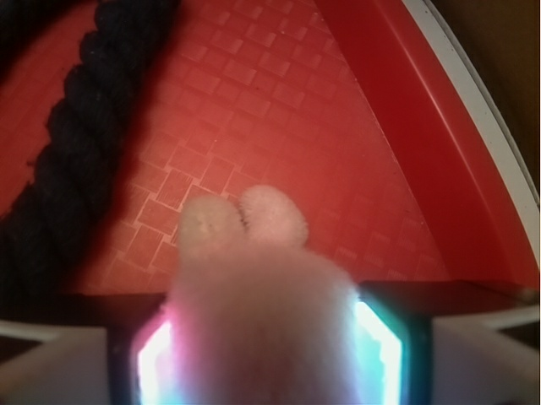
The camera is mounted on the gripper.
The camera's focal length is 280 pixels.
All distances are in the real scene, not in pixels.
Q: Between pixel [62, 34] and pixel [435, 112], how far is it?
A: Approx. 109 mm.
Q: What distance is pixel [62, 34] from the camera at?
A: Approx. 75 mm.
Q: What distance is pixel [134, 67] from the camera at?
A: Approx. 69 mm.
